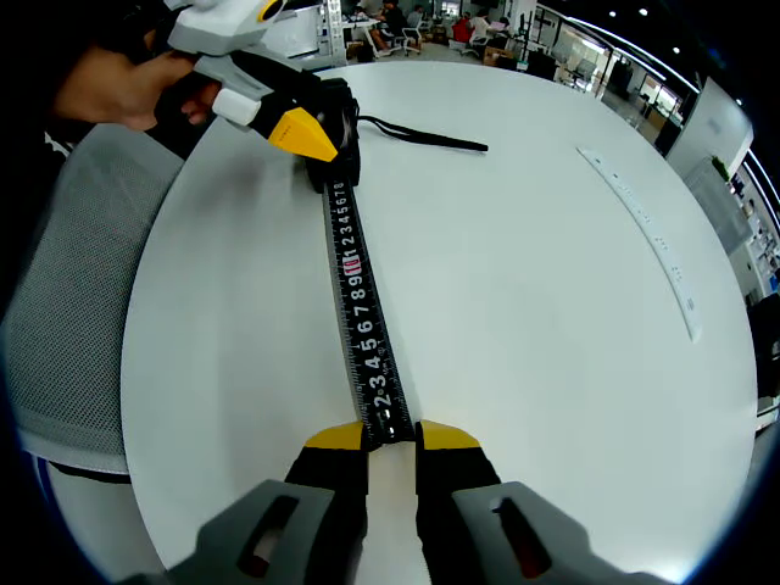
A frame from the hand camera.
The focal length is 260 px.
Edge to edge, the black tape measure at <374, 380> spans 0.022m.
